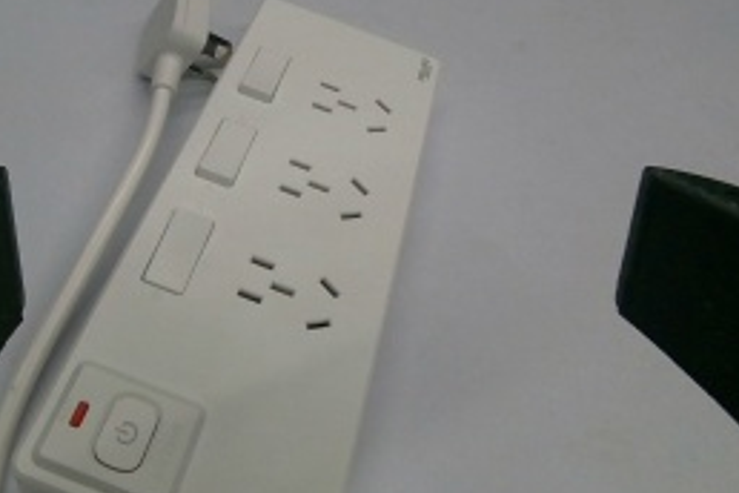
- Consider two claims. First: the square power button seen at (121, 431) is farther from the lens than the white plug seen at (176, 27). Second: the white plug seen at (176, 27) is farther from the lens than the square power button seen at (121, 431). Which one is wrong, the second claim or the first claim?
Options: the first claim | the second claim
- the first claim
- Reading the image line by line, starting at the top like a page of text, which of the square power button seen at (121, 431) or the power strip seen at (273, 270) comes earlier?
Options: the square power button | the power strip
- the power strip
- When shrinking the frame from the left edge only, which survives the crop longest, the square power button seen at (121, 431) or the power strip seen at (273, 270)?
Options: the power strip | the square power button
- the power strip
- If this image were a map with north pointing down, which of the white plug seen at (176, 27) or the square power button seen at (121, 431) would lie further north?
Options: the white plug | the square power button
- the square power button
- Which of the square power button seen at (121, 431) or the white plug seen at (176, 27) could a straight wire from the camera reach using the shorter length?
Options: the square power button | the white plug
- the square power button
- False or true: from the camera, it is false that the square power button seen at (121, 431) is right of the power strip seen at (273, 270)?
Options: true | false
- true
